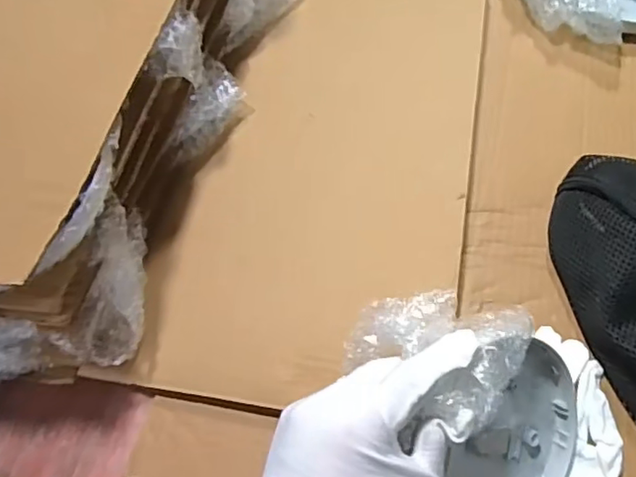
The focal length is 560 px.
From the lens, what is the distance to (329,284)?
460 millimetres

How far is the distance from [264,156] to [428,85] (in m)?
0.159

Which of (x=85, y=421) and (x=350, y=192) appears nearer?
(x=85, y=421)

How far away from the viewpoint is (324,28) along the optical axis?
1.731 feet

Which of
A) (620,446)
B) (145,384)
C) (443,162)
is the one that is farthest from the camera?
(443,162)

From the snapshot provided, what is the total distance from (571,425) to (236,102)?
0.356 m

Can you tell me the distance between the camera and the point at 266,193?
477mm

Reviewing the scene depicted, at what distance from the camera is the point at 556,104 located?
0.489 metres

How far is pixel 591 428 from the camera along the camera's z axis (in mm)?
369

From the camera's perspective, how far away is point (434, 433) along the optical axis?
0.287 metres

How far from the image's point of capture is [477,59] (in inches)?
18.96

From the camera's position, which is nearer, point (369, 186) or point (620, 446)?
point (620, 446)

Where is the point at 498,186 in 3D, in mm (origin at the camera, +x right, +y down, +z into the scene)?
(153, -44, 459)

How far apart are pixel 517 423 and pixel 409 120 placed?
0.254m

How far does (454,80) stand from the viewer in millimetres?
479

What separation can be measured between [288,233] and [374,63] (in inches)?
7.08

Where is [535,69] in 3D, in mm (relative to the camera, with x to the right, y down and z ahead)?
(208, -161, 506)

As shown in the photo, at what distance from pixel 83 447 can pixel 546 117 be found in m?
0.443

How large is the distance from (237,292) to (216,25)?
8.74 inches

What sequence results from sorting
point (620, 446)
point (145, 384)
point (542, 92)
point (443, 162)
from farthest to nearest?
point (542, 92) → point (443, 162) → point (145, 384) → point (620, 446)

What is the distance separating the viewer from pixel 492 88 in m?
0.496

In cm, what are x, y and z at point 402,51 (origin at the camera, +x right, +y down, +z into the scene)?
(8.0, -17.6, 50.8)

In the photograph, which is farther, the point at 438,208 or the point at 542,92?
the point at 542,92
